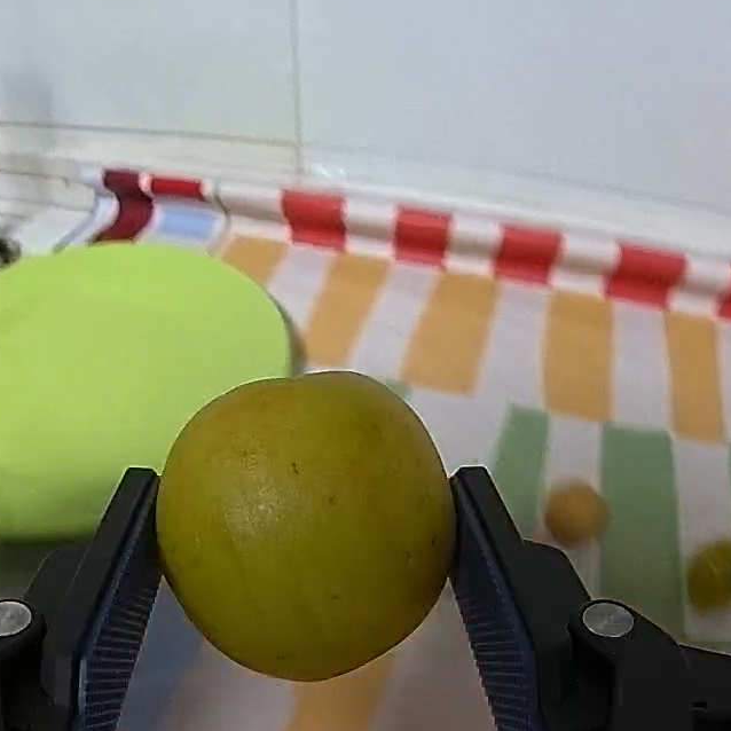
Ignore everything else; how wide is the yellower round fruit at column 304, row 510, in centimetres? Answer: 4.3 cm
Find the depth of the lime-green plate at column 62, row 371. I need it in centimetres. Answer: 36.2 cm
